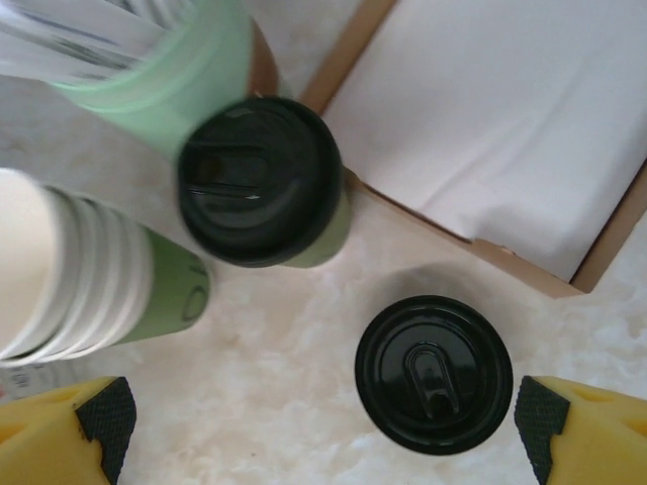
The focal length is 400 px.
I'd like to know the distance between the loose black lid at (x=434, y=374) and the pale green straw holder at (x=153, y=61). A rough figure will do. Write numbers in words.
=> twenty-three centimetres
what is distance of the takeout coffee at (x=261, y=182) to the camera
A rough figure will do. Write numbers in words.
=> nineteen centimetres
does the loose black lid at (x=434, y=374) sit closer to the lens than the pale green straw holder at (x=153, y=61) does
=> no
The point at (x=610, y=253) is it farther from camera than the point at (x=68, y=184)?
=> no
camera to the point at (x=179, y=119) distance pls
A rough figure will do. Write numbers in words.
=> twenty-one centimetres
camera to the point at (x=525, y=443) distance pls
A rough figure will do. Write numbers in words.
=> nine centimetres
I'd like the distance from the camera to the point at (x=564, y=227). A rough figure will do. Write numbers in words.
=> twenty-four centimetres
